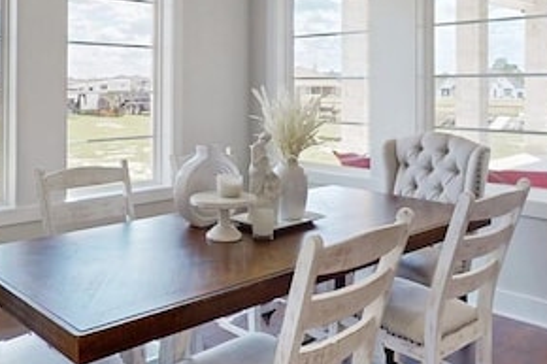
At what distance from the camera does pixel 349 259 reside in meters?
1.41

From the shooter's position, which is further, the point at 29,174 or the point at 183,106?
the point at 183,106

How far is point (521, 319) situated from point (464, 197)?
1875 millimetres

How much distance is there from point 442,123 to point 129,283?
8.90 ft

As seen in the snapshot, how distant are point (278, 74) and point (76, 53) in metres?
1.56

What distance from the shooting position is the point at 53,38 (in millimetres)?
3499

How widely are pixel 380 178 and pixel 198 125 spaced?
1401 millimetres

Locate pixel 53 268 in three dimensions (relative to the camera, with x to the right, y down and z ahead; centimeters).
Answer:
(-65, 25, 171)

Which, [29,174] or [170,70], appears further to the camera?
[170,70]

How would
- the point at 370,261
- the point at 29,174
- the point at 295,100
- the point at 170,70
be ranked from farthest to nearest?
the point at 170,70 > the point at 29,174 > the point at 295,100 > the point at 370,261

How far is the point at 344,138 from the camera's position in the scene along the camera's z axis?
14.2ft

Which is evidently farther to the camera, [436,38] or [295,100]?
[436,38]

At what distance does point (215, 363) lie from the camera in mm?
1740

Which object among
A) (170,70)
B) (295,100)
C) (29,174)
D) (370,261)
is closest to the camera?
(370,261)

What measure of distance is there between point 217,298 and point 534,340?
2.27m

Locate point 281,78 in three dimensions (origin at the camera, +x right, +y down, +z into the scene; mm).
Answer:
(61, -824, 4513)

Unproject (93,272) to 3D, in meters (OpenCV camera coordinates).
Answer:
(-0.52, 0.25, 1.68)

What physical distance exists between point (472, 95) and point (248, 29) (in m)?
1.89

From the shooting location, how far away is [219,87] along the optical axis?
177 inches

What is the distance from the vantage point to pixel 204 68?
4.38 meters

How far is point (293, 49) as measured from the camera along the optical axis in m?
4.52

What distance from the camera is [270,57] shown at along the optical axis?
4.54m

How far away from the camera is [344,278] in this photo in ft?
8.83
